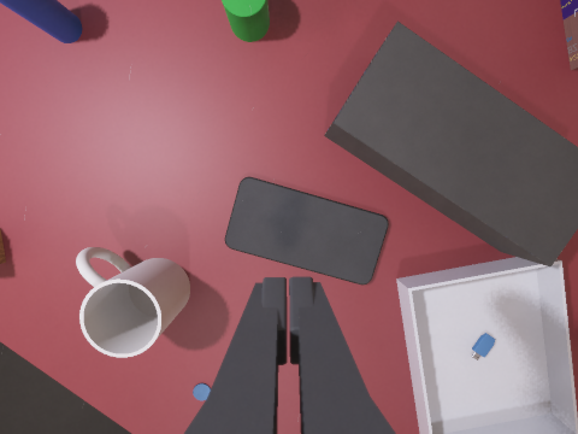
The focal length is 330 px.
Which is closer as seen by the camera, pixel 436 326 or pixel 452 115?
pixel 452 115

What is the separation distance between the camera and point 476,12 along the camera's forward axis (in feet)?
1.073

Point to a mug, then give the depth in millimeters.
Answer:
[128, 308], 336 millimeters

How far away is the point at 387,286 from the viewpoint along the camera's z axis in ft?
1.155

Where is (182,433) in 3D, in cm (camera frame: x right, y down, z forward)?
(-11.9, 24.1, 36.6)

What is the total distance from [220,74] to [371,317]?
0.300m

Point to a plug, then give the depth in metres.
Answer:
[483, 346], 0.350 metres

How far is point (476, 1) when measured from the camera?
32.6cm

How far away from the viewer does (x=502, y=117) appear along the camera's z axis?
0.882 ft

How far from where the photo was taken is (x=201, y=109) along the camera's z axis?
334 mm

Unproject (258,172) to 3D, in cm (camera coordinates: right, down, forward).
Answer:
(-3.2, -4.5, 34.0)

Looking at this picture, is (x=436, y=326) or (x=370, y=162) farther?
(x=436, y=326)

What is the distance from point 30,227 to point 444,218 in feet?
1.424

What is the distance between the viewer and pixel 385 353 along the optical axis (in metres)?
0.359

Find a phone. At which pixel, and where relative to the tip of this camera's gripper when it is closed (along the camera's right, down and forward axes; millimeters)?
(306, 230), offset (18, -9, 240)

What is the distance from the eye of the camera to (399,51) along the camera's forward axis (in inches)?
10.38

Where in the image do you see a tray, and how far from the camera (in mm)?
[517, 358], 358 mm

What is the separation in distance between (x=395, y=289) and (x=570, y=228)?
16.3cm

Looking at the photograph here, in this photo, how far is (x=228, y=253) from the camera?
34.8 cm

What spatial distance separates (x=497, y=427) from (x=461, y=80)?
37.0 cm

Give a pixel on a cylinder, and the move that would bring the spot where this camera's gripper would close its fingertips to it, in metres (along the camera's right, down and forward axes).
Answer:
(248, 18), offset (-0.035, -0.194, 0.185)

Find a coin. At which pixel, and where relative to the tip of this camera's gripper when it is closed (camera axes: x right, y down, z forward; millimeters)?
(201,391), offset (-95, 167, 261)
